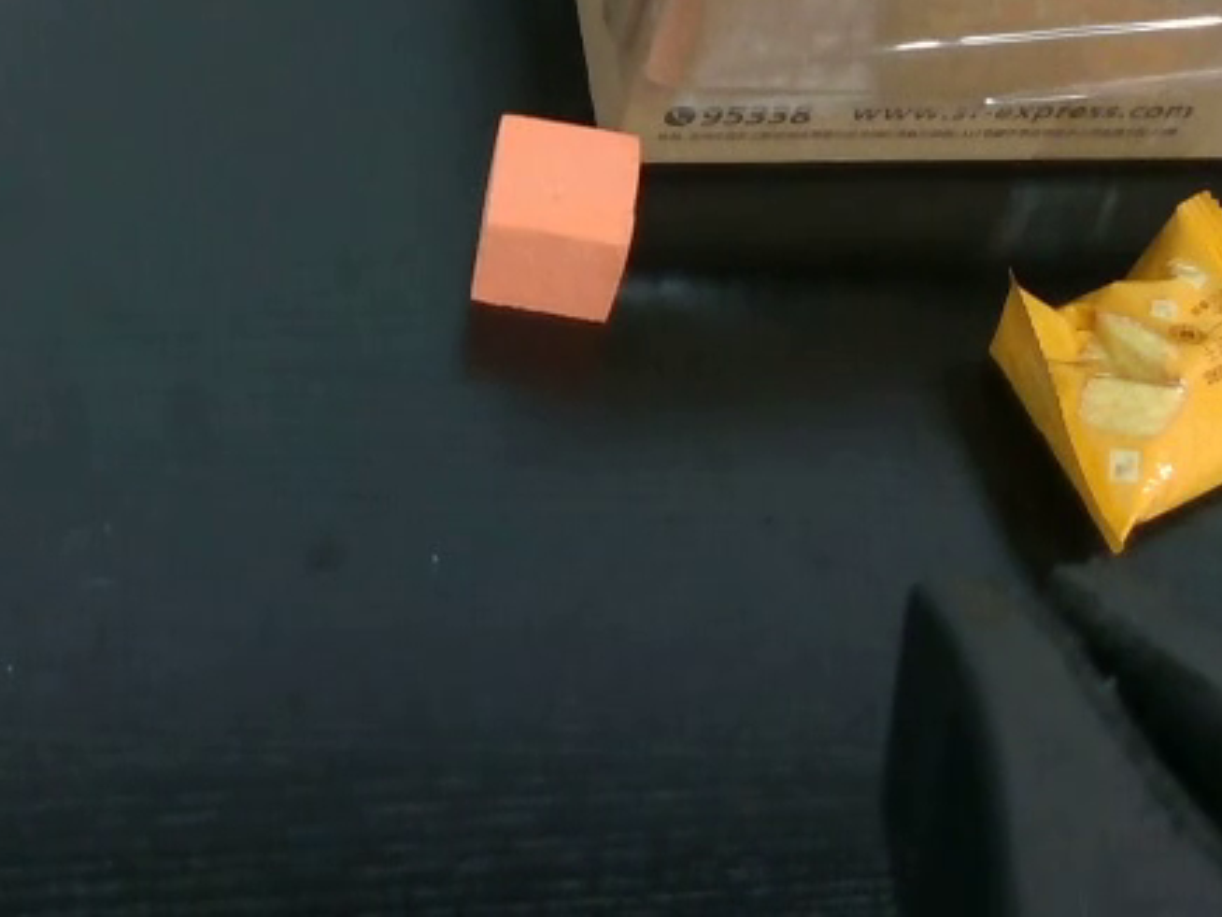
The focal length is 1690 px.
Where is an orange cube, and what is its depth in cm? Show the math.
Pixel: (559, 217)
Edge pixels: (543, 311), (573, 128)
Size in pixels = sqrt((573 - 543)^2 + (311 - 128)^2) = 185 px
Actual size: about 4.8 cm
Distance = focal length * actual size / size in pixels = 1690 * 4.8 / 185 = 43.8 cm
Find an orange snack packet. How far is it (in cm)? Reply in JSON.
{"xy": [1144, 382], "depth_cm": 41.5}
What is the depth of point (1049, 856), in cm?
7.7
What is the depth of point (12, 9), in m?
0.500
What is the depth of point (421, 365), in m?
0.435
